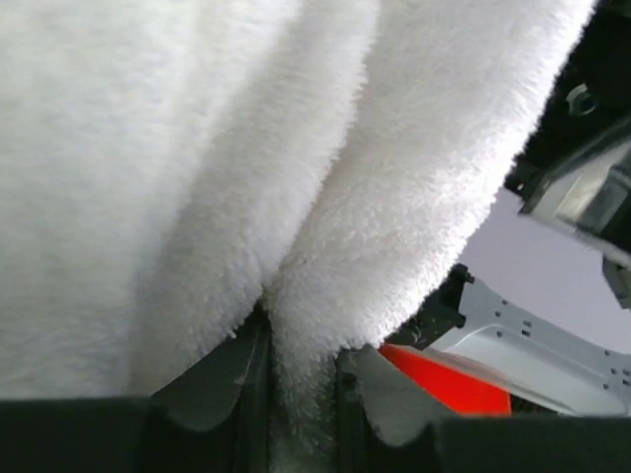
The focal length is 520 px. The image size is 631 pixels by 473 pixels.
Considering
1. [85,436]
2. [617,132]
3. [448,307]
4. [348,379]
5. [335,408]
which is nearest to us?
[85,436]

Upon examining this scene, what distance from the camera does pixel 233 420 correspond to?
0.232 ft

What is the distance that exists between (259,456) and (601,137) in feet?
0.436

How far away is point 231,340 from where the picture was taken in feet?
0.365

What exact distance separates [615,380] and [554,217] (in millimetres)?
378

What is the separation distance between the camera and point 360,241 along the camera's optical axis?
11.8 cm

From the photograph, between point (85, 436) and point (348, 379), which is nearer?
point (85, 436)

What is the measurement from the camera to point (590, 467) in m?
0.031

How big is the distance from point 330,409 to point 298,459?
0.015 m

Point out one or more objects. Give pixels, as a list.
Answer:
- white terry-cloth towel (150, 130)

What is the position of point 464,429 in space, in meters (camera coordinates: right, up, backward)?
(0.010, -0.013, -0.034)

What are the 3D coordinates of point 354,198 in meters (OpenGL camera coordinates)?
(0.009, 0.008, -0.116)

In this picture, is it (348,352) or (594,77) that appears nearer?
(348,352)

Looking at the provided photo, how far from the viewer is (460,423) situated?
0.113 feet

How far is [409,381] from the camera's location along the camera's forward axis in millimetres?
90

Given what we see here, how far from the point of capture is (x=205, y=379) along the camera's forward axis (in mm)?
89

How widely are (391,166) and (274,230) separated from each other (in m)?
0.030

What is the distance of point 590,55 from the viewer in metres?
0.225
